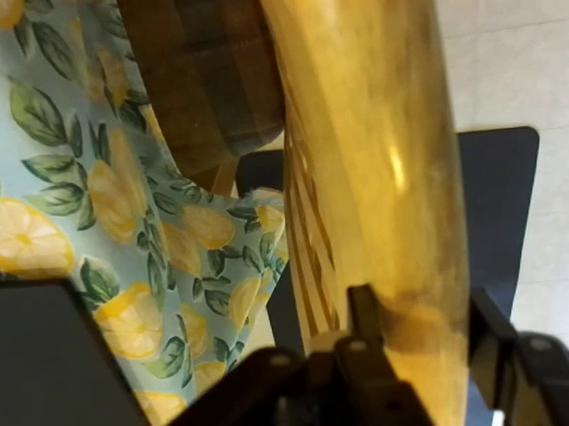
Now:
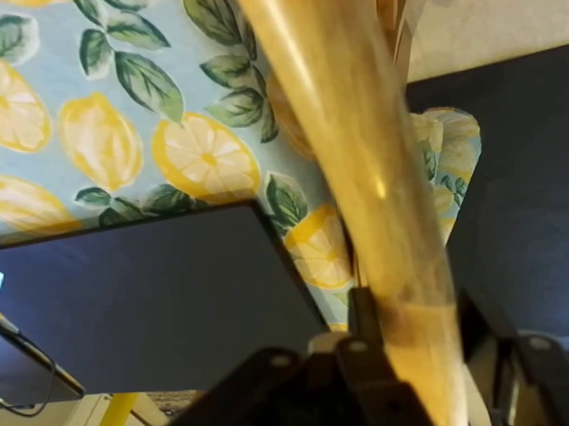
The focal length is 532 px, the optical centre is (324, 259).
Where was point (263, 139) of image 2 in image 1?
[79, 227]
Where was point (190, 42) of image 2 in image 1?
[14, 141]
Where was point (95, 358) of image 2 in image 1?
out of view
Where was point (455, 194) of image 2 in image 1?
[270, 268]
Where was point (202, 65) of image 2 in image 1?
[24, 161]
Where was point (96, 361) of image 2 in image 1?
out of view
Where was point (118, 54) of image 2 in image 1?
out of view
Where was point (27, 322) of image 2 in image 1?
out of view
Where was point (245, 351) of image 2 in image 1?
[47, 417]
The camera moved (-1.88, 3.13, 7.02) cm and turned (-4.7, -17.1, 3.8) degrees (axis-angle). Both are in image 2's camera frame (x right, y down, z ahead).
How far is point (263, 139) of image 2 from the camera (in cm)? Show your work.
Match in image 1: (79, 227)
Lens distortion: small
Without the rotation = (79, 227) rotated by (4.7, 17.1, -3.8) degrees = (249, 197)
Disparity in y = 197 - 139 = 58 px
Pixels from centre = 197 - 259 = -62 px
Depth = (focal length * move down - pixels from centre * move ahead) / disparity = (532 * 3.13 - (-62) * 7.02) / 58 = (1665.16 - (-435.24)) / 58 = 2100.4 / 58 = 36.2 cm
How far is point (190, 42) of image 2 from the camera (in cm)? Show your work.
Match in image 1: (14, 141)
Lens distortion: small
Without the rotation = (14, 141) rotated by (4.7, 17.1, -3.8) degrees = (189, 125)
Disparity in y = 125 - 42 = 83 px
Pixels from centre = 125 - 259 = -134 px
Depth = (focal length * move down - pixels from centre * move ahead) / disparity = (532 * 3.13 - (-134) * 7.02) / 83 = (1665.16 - (-940.68)) / 83 = 2605.84 / 83 = 31.4 cm
